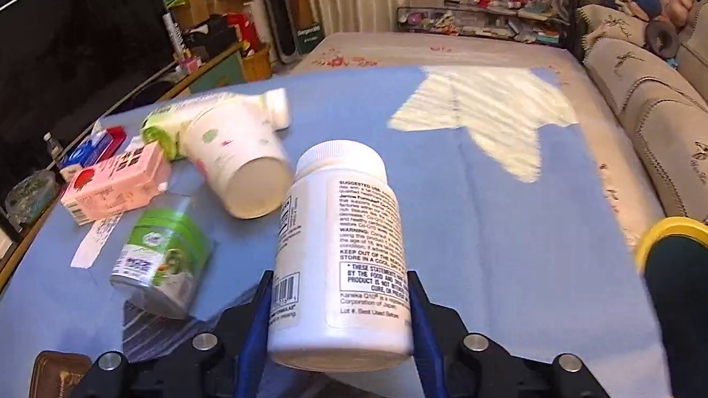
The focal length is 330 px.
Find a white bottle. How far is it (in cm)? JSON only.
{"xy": [340, 303], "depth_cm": 8.8}
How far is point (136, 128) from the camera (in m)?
0.40
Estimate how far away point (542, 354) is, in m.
0.14
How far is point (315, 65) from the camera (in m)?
1.90
